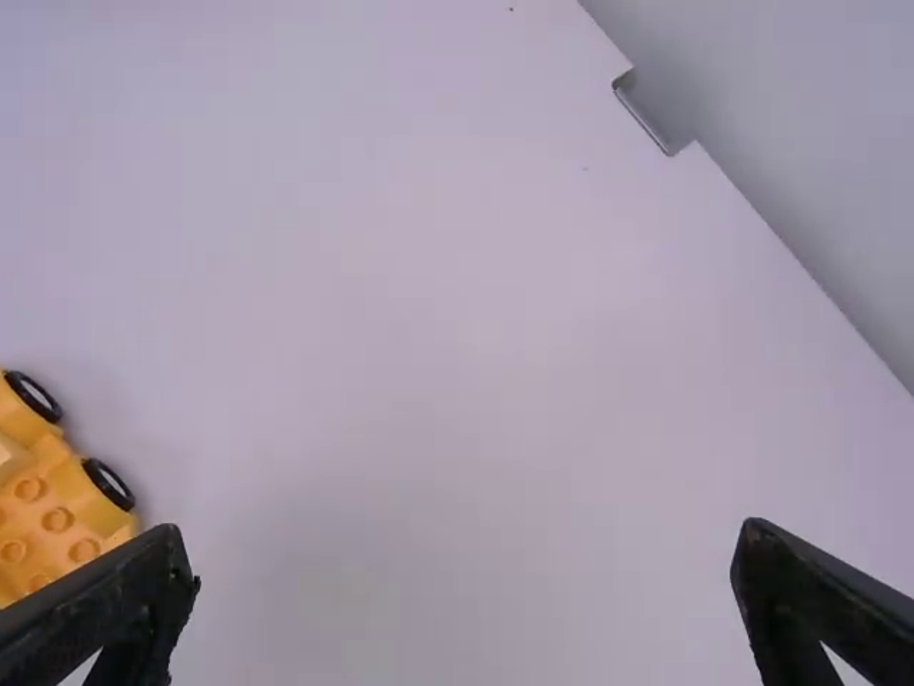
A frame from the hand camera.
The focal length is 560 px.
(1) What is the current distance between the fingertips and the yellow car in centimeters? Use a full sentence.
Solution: The separation between the fingertips and the yellow car measures 19.4 centimeters.
